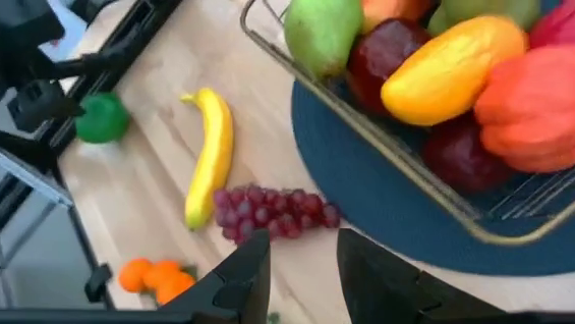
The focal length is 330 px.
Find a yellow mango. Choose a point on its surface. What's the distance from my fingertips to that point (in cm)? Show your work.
Where the fingertips would meet: pixel (302, 241), depth ≈ 10.9 cm
Yellow mango: pixel (448, 71), depth ≈ 21.7 cm
Ahead = object depth - fingertip depth = 21.7 - 10.9 = 10.8 cm
Right of the fingertips ≈ 10.7 cm
Down from the fingertips ≈ -9.4 cm
Total distance = √(ahead² + right² + down²) = √(10.8² + 10.7² + (-9.4)²) = 17.9 cm
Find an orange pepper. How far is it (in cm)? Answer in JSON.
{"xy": [539, 102], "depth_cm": 18.2}
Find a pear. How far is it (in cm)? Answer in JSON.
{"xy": [321, 32], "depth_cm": 27.8}
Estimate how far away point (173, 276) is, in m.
0.38
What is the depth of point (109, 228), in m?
0.50
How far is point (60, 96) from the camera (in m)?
0.37
